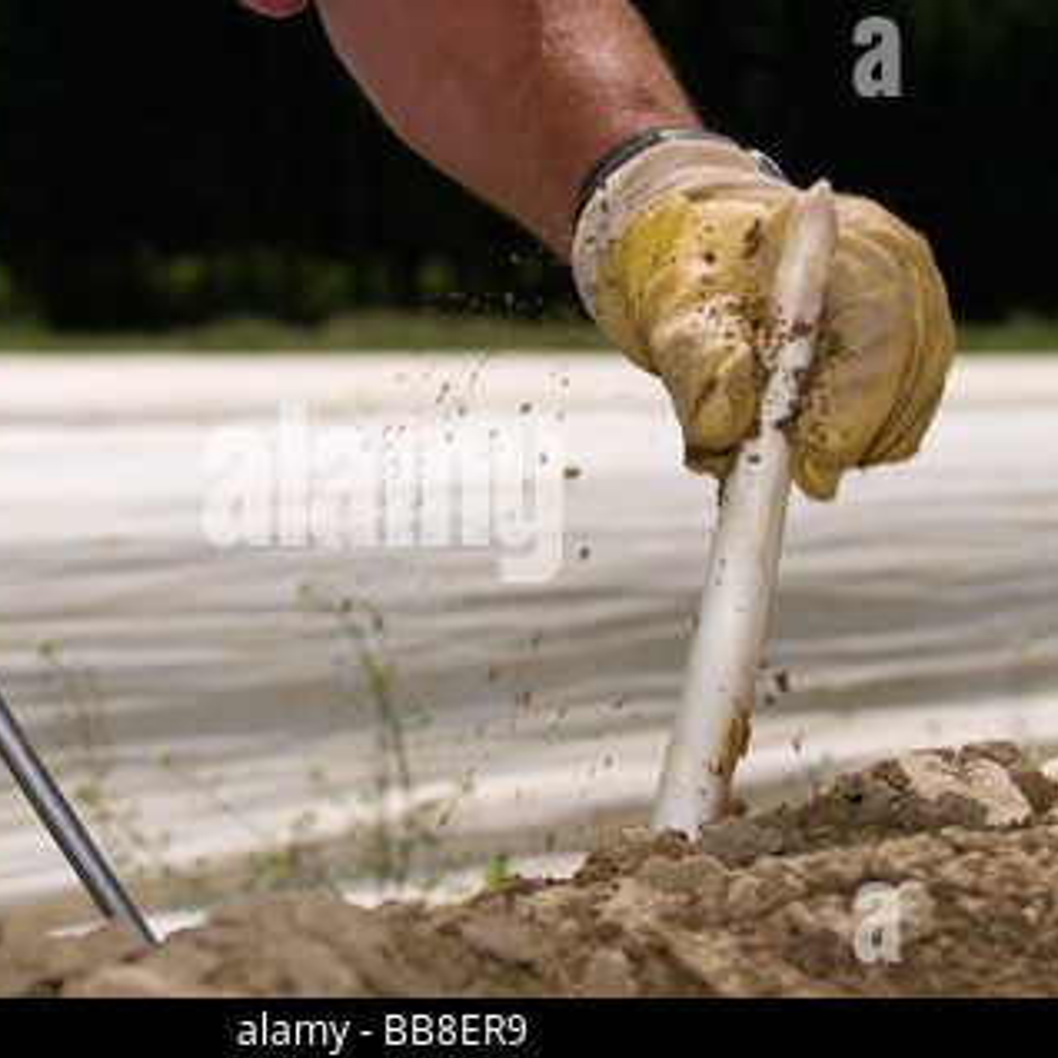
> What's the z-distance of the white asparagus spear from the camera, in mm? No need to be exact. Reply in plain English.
The camera sees the white asparagus spear at a depth of 994 millimetres.
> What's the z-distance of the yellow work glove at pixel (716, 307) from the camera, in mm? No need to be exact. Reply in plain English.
The camera sees the yellow work glove at pixel (716, 307) at a depth of 1010 millimetres.
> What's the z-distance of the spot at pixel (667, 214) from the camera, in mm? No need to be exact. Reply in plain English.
The camera sees the spot at pixel (667, 214) at a depth of 1030 millimetres.
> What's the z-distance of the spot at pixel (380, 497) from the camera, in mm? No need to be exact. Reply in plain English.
The camera sees the spot at pixel (380, 497) at a depth of 1509 millimetres.
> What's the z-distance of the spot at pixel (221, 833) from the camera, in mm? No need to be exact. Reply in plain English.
The camera sees the spot at pixel (221, 833) at a depth of 1381 millimetres.
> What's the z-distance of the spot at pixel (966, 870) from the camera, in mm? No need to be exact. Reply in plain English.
The camera sees the spot at pixel (966, 870) at a depth of 912 millimetres.
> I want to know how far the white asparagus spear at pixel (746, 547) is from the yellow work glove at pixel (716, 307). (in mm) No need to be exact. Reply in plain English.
The segment joining the white asparagus spear at pixel (746, 547) and the yellow work glove at pixel (716, 307) has a length of 76 millimetres.
